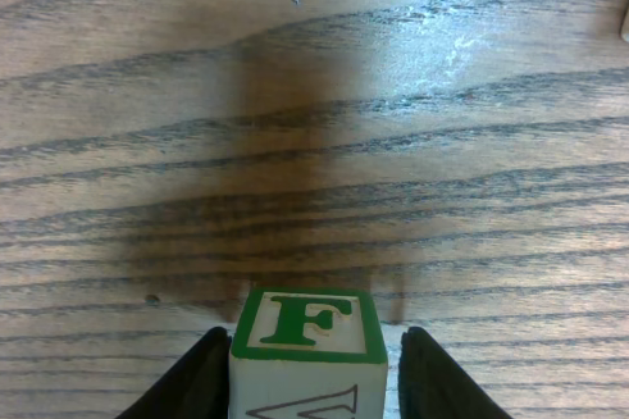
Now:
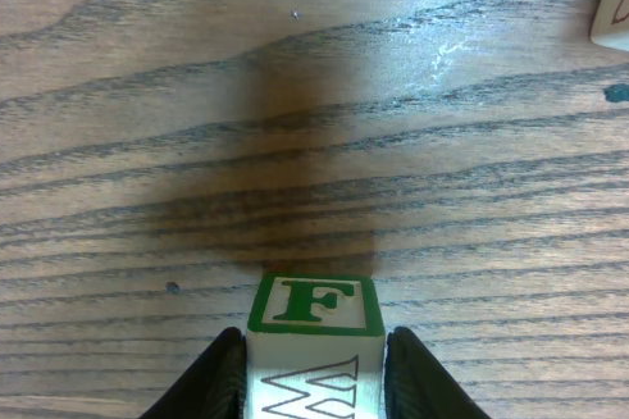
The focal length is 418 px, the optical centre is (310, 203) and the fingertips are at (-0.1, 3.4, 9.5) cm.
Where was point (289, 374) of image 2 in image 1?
[278, 407]
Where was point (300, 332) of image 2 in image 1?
[290, 358]
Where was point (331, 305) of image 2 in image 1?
[326, 325]
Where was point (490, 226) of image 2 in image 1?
[503, 239]
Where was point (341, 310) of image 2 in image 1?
[337, 331]
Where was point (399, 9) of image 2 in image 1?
out of view
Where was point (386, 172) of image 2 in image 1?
[392, 177]
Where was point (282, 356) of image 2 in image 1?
[270, 386]
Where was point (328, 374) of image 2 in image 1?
[323, 406]
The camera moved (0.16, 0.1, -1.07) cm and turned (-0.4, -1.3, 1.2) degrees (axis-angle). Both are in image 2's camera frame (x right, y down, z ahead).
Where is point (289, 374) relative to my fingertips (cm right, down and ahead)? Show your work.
Match in image 1: (278, 407)
Lens distortion: small
Without the rotation = (278, 407) rotated by (0.4, 1.3, -1.2) degrees = (292, 404)
Shift in y = 404 − 374 = 30 px
Pixels from centre = 404 − 203 = 201 px
Depth = (focal length × move down − pixels from centre × move ahead) / shift = (418 × 0.1 − 201 × (-1.07)) / 30 = (41.8 − (-215.07)) / 30 = 256.87 / 30 = 8.6 cm
Right of the camera = (x − centre x) × depth / focal length = (289 − 310) × 8.6 / 418 = -0.4 cm
Down from the camera = (y − centre y) × depth / focal length = (374 − 203) × 8.6 / 418 = 3.5 cm
Offset = (right, down, depth) − fingertips = (-0.4, 3.5, 8.6) − (-0.1, 3.4, 9.5) = (-0.3, 0.1, -0.9) cm
Would the fingertips close on that exact spot? yes
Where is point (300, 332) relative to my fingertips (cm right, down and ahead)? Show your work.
Match in image 1: (290, 358)
Lens distortion: small
Without the rotation = (290, 358) rotated by (0.4, 1.3, -1.2) degrees = (303, 355)
Shift in y = 355 − 332 = 23 px
Pixels from centre = 355 − 203 = 152 px
Depth = (focal length × move down − pixels from centre × move ahead) / shift = (418 × 0.1 − 152 × (-1.07)) / 23 = (41.8 − (-162.64)) / 23 = 204.44 / 23 = 8.9 cm
Right of the camera = (x − centre x) × depth / focal length = (300 − 310) × 8.9 / 418 = -0.2 cm
Down from the camera = (y − centre y) × depth / focal length = (332 − 203) × 8.9 / 418 = 2.7 cm
Offset = (right, down, depth) − fingertips = (-0.2, 2.7, 8.9) − (-0.1, 3.4, 9.5) = (-0.1, -0.7, -0.6) cm
Would the fingertips close on that exact spot? yes
